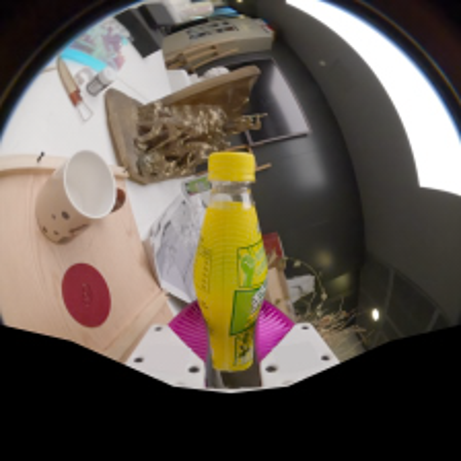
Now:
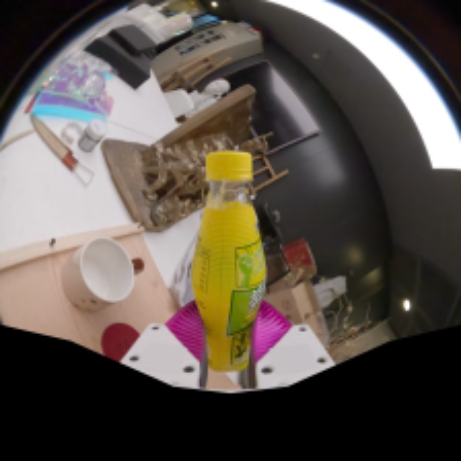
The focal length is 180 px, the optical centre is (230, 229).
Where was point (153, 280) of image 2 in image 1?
[128, 229]
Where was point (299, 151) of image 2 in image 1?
[284, 147]
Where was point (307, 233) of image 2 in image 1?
[280, 228]
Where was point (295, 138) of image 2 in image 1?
[282, 135]
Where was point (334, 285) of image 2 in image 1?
[302, 282]
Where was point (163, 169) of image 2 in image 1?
[158, 123]
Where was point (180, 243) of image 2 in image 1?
[158, 203]
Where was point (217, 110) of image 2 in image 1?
[220, 81]
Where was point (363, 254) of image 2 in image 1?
[333, 258]
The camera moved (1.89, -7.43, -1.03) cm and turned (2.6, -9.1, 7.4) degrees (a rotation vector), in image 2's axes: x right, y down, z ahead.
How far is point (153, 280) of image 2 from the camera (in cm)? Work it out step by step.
Same point in image 1: (128, 229)
Lens distortion: too large to triangulate
Estimated depth ≈ 35.5 cm
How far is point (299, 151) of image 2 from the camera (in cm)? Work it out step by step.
Same point in image 1: (284, 147)
Lens distortion: too large to triangulate
Estimated depth ≈ 214.5 cm
